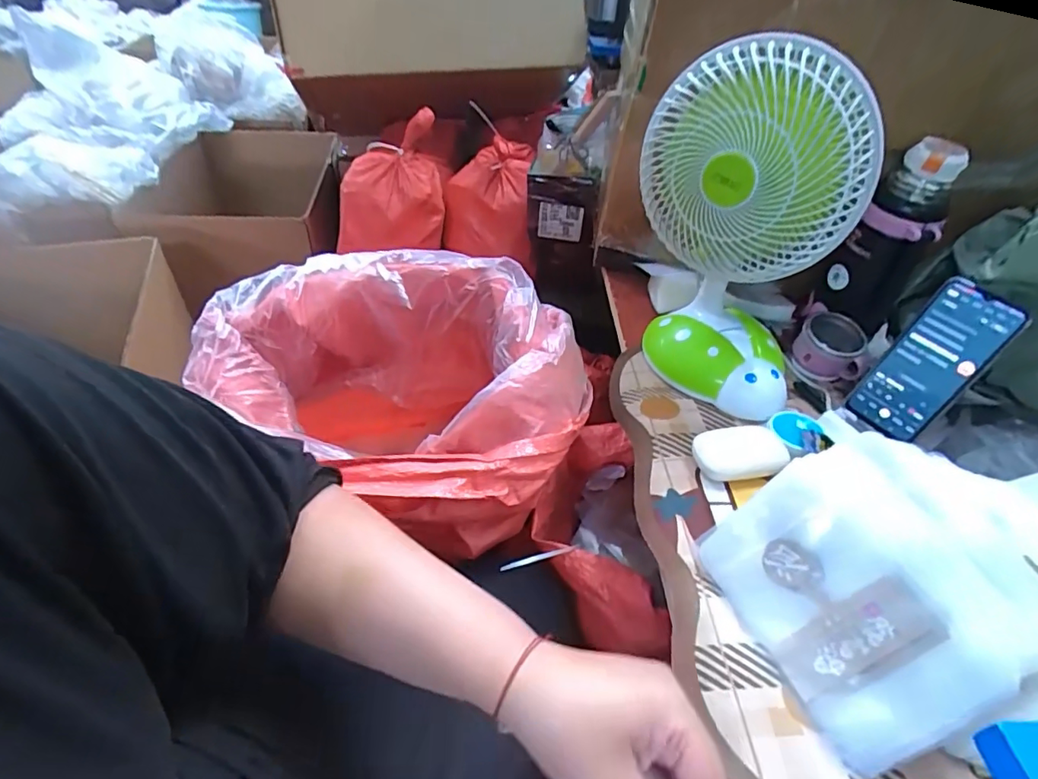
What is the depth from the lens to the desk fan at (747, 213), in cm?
55.9
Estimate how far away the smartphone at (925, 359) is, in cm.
53.5
